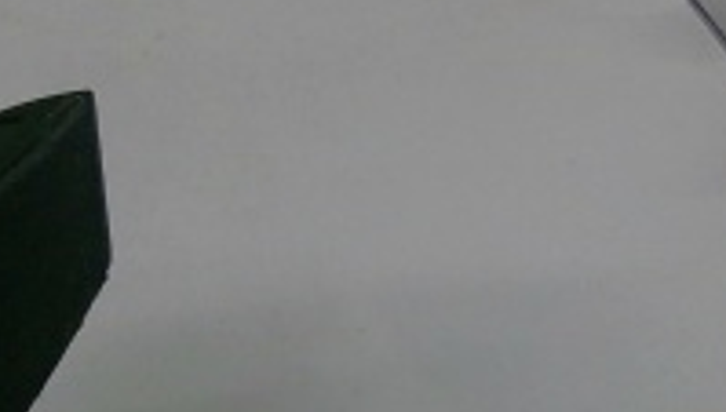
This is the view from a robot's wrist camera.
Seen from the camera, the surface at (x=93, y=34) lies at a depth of 24.1 centimetres.
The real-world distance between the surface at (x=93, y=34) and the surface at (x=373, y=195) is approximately 10.0 centimetres.
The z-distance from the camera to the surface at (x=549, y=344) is 20.6 centimetres.
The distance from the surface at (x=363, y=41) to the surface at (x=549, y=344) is 11.6 centimetres.
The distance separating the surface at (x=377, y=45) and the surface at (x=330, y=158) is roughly 5.4 centimetres.
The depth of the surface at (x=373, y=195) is 22.4 centimetres.
